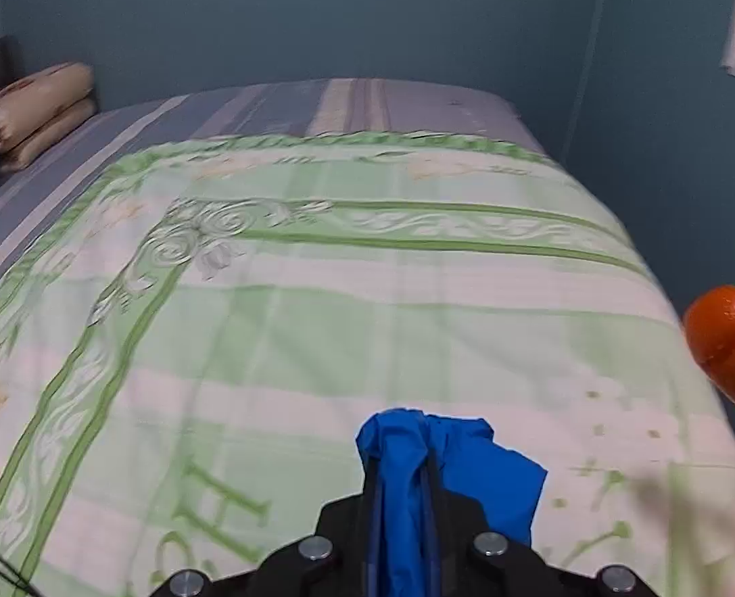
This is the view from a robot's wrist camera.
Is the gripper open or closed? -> Mostly closed.
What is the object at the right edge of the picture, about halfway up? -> It is a rounded, shiny, orange-coloured object that resembles an orange and is only partly in view.
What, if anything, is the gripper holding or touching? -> The gripper is holding a crumpled, bright blue piece of thin, flexible material.
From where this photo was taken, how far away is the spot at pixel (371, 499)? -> The z-distance from the camera to the spot at pixel (371, 499) is 8.9 centimeters.
